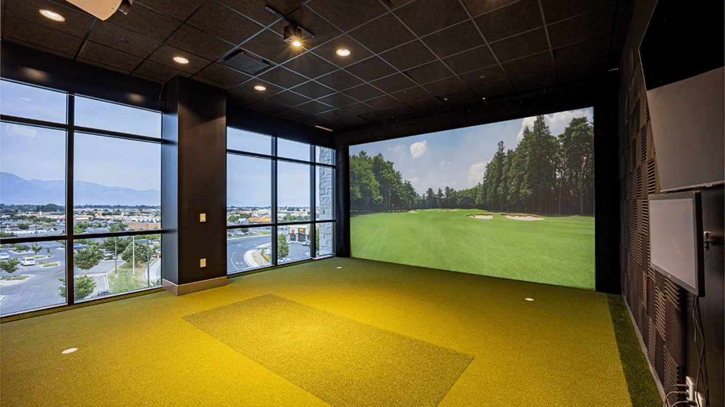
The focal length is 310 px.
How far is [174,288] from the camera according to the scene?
450 centimetres

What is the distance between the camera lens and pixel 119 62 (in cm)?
393

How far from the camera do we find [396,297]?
14.2ft

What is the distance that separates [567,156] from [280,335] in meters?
5.05

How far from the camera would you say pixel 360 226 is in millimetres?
7781

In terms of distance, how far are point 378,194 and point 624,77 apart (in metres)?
5.02

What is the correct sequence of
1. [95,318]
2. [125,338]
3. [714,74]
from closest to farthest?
[714,74], [125,338], [95,318]

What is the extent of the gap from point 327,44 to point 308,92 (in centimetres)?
153

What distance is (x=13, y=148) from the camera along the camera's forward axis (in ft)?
11.9

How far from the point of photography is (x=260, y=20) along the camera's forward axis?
10.1ft

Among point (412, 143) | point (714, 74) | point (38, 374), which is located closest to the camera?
point (714, 74)

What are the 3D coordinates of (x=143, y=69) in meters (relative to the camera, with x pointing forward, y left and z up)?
(4.14, 2.97, 1.82)

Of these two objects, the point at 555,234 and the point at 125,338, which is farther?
the point at 555,234

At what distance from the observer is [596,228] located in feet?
15.1

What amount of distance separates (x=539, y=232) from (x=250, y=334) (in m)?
4.78

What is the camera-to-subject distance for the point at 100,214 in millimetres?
4246

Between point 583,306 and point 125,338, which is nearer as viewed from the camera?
point 125,338

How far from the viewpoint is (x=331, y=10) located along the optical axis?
9.59 ft

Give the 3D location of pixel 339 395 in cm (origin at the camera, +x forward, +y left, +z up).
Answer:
(210, 15, -132)

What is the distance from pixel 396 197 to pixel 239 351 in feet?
17.4

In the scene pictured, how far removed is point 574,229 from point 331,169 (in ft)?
17.4

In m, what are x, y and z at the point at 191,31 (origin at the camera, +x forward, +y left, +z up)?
(3.26, 1.82, 1.84)

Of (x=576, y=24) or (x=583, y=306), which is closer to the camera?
(x=576, y=24)
